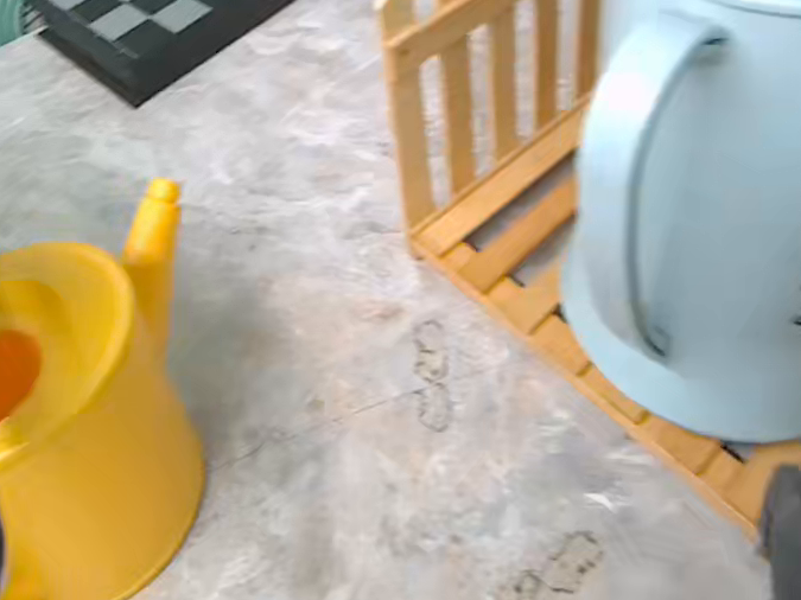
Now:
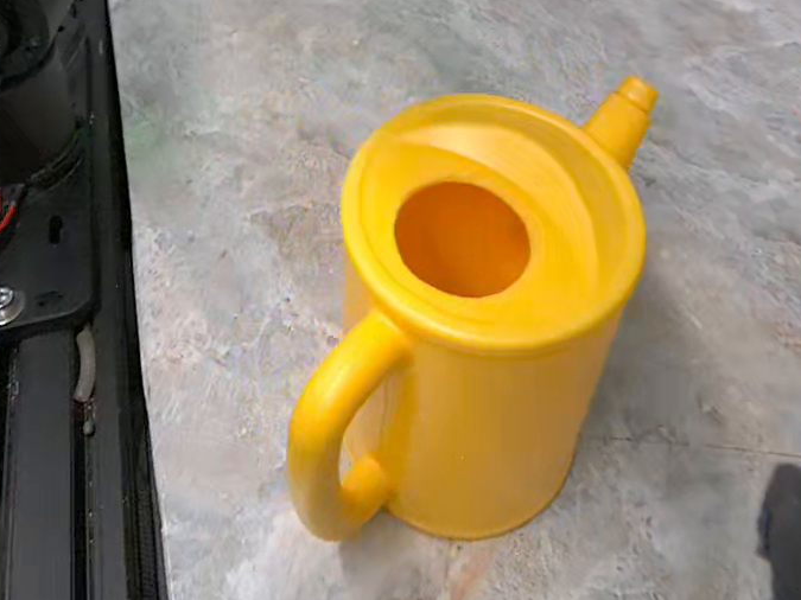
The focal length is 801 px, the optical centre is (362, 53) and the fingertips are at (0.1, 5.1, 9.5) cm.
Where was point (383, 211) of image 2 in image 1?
out of view
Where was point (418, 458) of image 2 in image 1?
[49, 561]
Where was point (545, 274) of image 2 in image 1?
[54, 375]
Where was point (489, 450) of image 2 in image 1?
[93, 526]
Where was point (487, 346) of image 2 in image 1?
[8, 458]
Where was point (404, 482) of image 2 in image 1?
[48, 584]
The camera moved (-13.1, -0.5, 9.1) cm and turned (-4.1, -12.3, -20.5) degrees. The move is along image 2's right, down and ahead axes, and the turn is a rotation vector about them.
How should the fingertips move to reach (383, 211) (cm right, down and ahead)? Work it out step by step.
Match in image 1: out of view, so can't triangulate
Depth by eye ≈ 24.6 cm
Right of the camera ≈ 0.7 cm
Down from the camera ≈ 4.5 cm
From the fingertips = (right, down, depth) − fingertips = (0.7, 4.5, 24.6) − (0.1, 5.1, 9.5) = (0.6, -0.6, 15.1) cm
Between the fingers? no
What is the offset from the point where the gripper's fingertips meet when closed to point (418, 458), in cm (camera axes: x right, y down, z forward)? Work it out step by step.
Match in image 1: (49, 561)
Lens distortion: small
Without the rotation = (49, 561) rotated by (4.1, 12.3, 20.5) degrees = (110, 355)
Disparity in x = 110 − 418 = -308 px
Pixels from centre = 110 − 362 = -252 px
Depth = (focal length × move right − pixels from centre × move ahead) ÷ disparity = (801 × (-13.1) − (-252) × 9.1) ÷ (-308) = (-10493.1 − (-2293.2)) ÷ (-308) = -8199.9 ÷ (-308) = 26.6 cm
Right of the camera ≈ 1.8 cm
Down from the camera ≈ 12.6 cm
From the fingertips = (right, down, depth) − fingertips = (1.8, 12.6, 26.6) − (0.1, 5.1, 9.5) = (1.7, 7.5, 17.1) cm
Between the fingers? no
